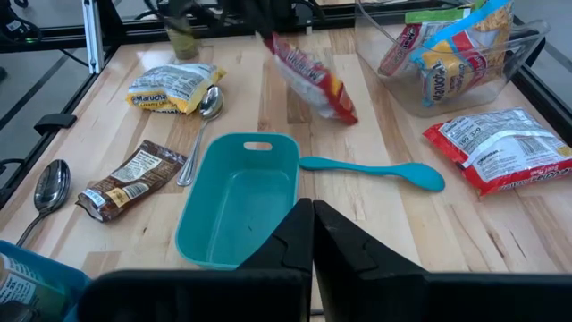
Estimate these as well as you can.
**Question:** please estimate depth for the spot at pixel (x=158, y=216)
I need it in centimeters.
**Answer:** 34.2 cm.

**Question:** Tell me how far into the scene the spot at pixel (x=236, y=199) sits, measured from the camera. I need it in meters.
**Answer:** 0.344 m.

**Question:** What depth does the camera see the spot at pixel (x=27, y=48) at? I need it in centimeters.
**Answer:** 64.7 cm.

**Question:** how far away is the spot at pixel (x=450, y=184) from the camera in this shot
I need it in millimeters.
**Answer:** 342 mm.

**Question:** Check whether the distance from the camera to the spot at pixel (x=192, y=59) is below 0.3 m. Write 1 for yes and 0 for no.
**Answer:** 0

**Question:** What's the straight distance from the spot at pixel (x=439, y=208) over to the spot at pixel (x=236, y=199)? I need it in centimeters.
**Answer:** 23.1 cm.

